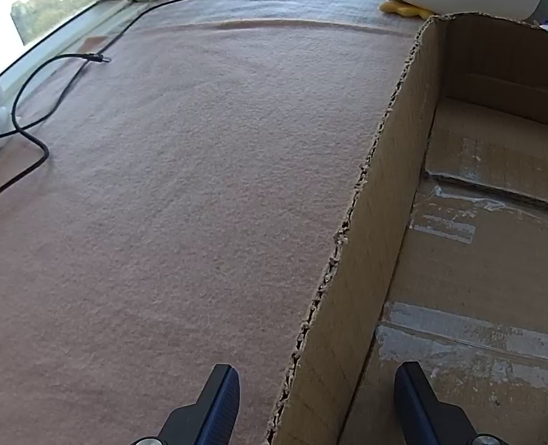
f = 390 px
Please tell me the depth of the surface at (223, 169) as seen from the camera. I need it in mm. 209 mm
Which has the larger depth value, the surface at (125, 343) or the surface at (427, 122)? The surface at (427, 122)
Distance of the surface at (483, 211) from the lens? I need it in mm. 161 mm
